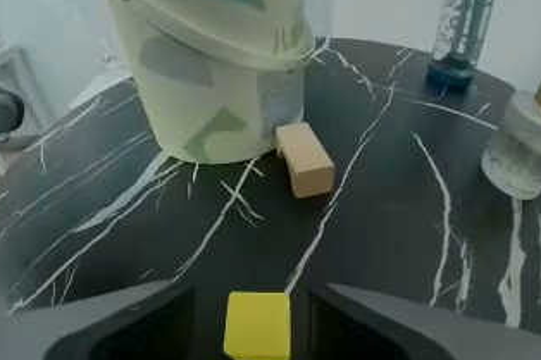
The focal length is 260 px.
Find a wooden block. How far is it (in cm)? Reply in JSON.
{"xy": [305, 159], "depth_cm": 19.6}
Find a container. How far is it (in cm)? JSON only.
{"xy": [214, 45], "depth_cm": 16.9}
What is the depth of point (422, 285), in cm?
14.1
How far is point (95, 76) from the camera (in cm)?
146.0
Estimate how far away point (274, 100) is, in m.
0.222
